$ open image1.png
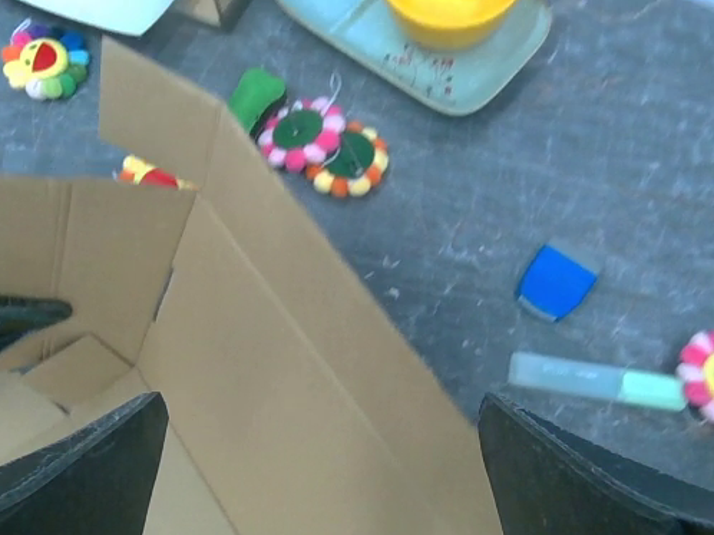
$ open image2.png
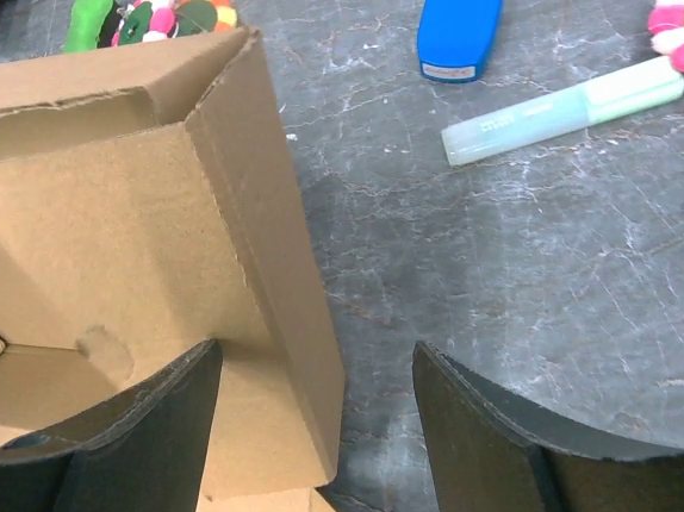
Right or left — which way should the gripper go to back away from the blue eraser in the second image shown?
Left.
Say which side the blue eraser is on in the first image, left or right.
Right.
